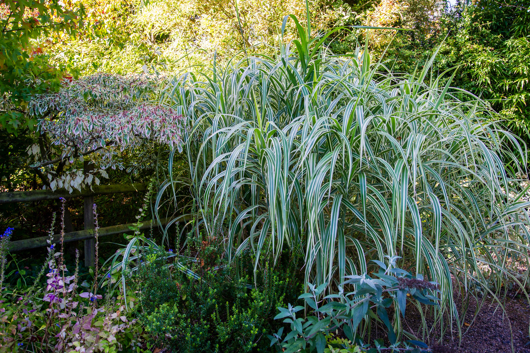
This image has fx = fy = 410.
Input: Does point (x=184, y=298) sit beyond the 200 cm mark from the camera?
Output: yep
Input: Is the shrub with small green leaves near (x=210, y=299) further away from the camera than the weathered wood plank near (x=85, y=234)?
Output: nope
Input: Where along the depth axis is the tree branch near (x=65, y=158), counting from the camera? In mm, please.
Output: approximately 3536 mm
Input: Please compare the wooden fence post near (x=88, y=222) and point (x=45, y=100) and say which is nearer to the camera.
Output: point (x=45, y=100)
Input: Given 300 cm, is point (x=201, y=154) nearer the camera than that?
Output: nope
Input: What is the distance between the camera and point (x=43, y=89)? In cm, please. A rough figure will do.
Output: approximately 326 cm
